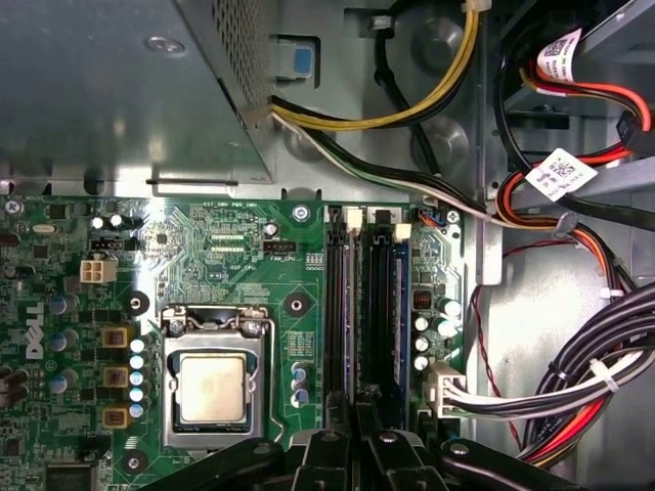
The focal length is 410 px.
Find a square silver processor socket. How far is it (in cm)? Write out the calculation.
Pixel: (212, 396)
Opposite edges: (177, 388), (246, 388)
Apparent span = 246 − 177 = 69 px
Real span ≈ 3.1 cm
Distance from the camera = focal length × real span ÷ apparent span = 410 × 3.1 ÷ 69 = 18.4 cm
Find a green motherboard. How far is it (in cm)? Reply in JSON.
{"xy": [103, 275], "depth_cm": 17.7}
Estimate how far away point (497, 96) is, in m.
0.141
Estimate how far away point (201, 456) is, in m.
0.187
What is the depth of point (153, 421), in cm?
18.9
